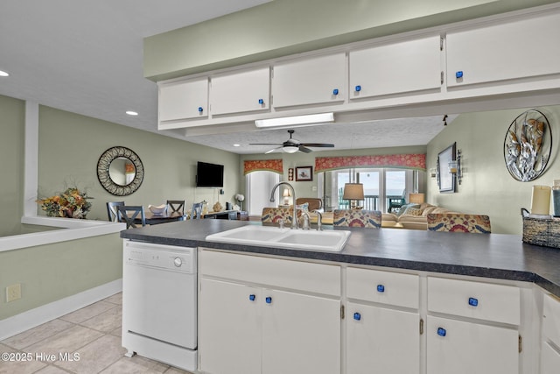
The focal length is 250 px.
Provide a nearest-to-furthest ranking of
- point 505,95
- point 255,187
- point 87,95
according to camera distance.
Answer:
1. point 505,95
2. point 87,95
3. point 255,187

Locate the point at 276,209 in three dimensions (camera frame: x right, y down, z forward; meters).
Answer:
(-0.03, 0.25, 2.74)

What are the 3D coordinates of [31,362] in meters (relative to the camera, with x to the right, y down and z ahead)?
(-1.76, 1.24, 1.77)

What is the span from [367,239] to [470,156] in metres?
2.87

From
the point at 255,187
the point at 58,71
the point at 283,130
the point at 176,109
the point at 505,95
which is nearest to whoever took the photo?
the point at 505,95

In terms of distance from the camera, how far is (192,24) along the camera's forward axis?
1.92 meters

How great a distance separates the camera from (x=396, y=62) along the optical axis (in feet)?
4.83

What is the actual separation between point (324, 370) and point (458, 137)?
4.15 meters

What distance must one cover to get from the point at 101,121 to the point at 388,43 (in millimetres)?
4828

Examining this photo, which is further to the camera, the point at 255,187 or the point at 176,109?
the point at 255,187

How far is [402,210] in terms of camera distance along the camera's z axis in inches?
241

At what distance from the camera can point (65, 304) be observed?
247 centimetres

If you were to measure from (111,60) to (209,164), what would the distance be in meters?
4.52

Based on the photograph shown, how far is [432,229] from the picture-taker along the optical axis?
2.17m

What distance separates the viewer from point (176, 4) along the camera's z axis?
1.70 meters

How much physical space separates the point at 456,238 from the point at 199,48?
2245 mm

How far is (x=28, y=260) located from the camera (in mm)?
2246

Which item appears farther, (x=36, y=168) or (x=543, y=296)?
(x=36, y=168)

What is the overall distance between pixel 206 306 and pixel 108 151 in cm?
423

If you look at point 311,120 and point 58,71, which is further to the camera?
point 58,71

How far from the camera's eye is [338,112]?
1.63 m

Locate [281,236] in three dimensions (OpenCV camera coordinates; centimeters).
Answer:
(1, 35, 176)

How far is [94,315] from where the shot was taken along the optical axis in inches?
95.5
